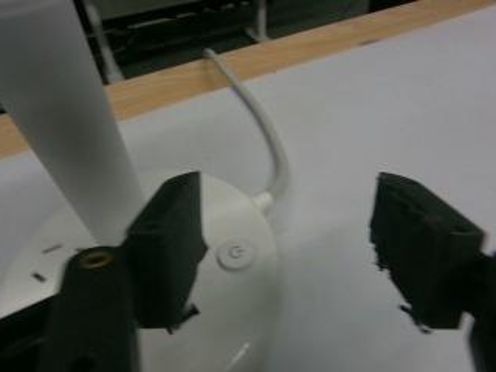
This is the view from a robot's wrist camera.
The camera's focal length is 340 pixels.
closest between the round white power strip and the power button: the round white power strip
the power button width: 0.6 inches
